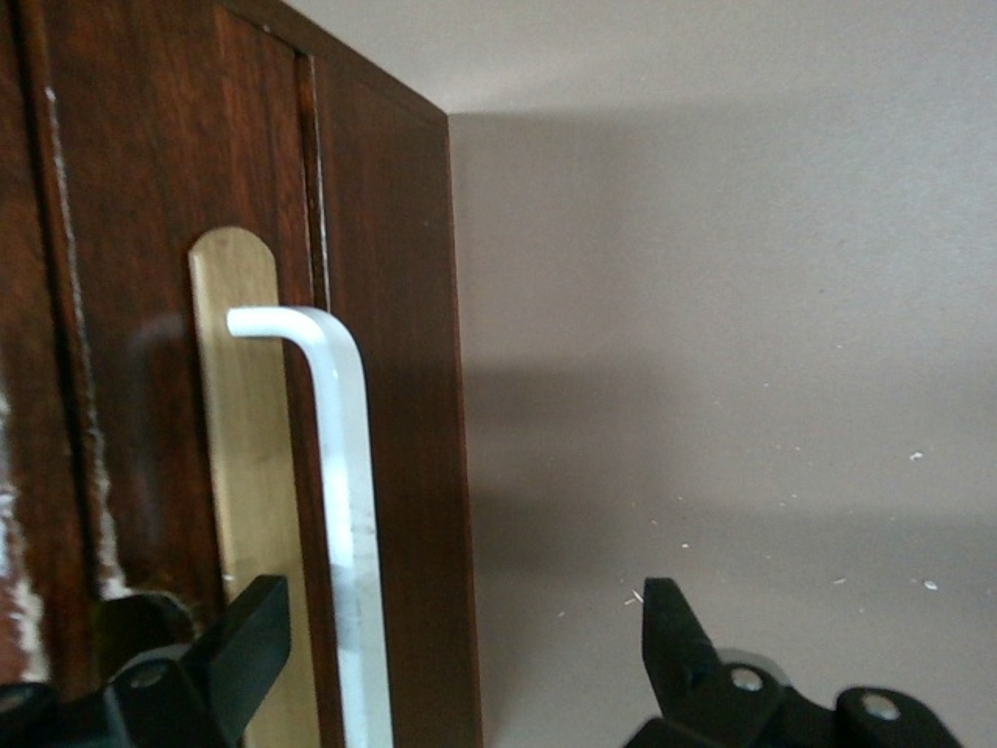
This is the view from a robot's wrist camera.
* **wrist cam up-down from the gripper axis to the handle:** 73mm up.
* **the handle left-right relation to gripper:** Left.
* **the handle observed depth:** 147mm.
